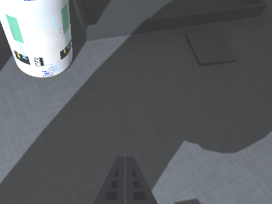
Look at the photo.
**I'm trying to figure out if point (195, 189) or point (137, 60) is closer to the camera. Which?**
point (195, 189)

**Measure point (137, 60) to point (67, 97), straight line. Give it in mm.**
84

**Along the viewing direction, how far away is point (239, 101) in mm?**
255

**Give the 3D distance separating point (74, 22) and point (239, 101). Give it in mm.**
196

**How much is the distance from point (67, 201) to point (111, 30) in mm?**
171

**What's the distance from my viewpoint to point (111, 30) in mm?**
262

